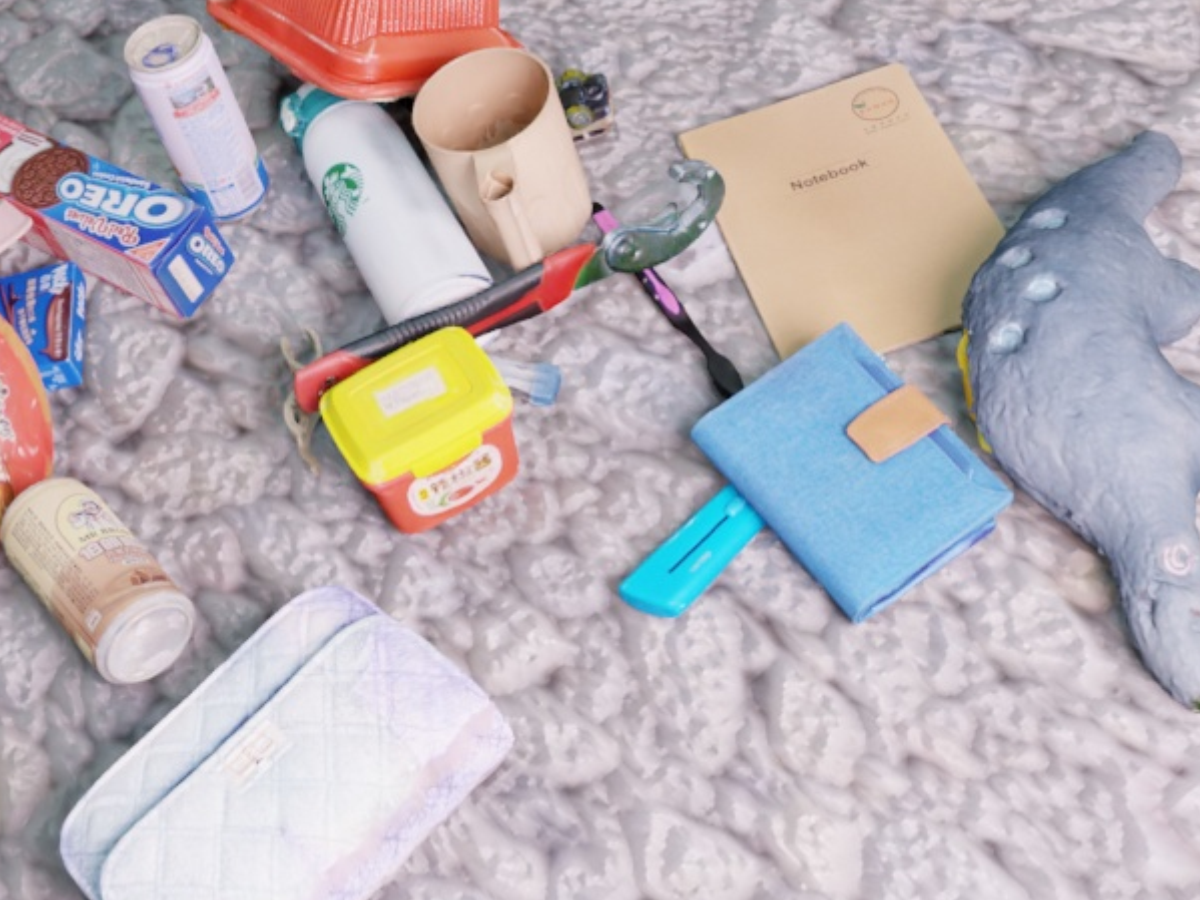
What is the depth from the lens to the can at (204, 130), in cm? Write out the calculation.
Edges: (151, 19), (246, 214)
Physical size parallel to the image plane ~ 13.5 cm
Apparent size = sqrt((246 - 151)**2 + (214 - 19)**2) = 217 px
Focal length ~ 1840 px
Distance from the camera = focal length * physical size / apparent size = 1840 * 13.5 / 217 = 114.5 cm
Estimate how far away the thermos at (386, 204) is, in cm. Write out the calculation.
Edges: (312, 84), (435, 309)
Physical size parallel to the image plane ~ 15.5 cm
Apparent size = sqrt((435 - 312)**2 + (309 - 84)**2) = 256 px
Distance from the camera = focal length * physical size / apparent size = 1840 * 15.5 / 256 = 111.4 cm
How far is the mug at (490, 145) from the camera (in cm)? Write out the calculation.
Edges: (460, 55), (554, 252)
Physical size parallel to the image plane ~ 12.7 cm
Apparent size = sqrt((554 - 460)**2 + (252 - 55)**2) = 218 px
Distance from the camera = focal length * physical size / apparent size = 1840 * 12.7 / 218 = 107.2 cm
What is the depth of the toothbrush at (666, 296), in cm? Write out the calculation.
Edges: (596, 204), (734, 393)
Physical size parallel to the image plane ~ 13.5 cm
Apparent size = sqrt((734 - 596)**2 + (393 - 204)**2) = 234 px
Distance from the camera = focal length * physical size / apparent size = 1840 * 13.5 / 234 = 106.2 cm
